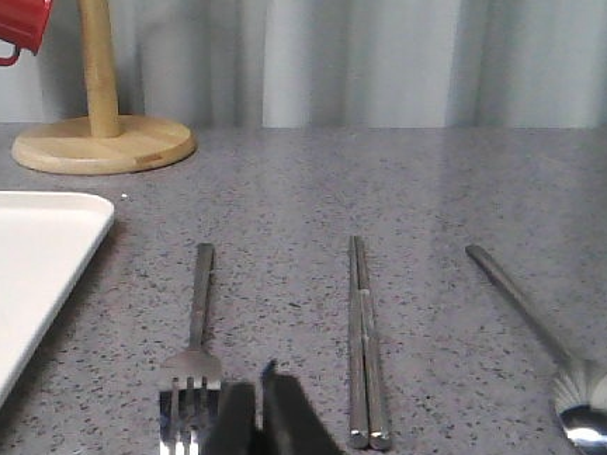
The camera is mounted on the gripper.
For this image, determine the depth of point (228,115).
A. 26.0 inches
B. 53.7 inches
A
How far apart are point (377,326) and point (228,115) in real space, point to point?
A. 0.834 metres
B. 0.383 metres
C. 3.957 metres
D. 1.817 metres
B
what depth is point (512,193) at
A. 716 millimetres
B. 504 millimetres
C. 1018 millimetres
B
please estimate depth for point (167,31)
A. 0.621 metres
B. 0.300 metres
A
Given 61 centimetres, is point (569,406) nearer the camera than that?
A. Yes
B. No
A
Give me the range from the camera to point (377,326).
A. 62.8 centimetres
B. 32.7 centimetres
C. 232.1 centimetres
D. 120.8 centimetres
B
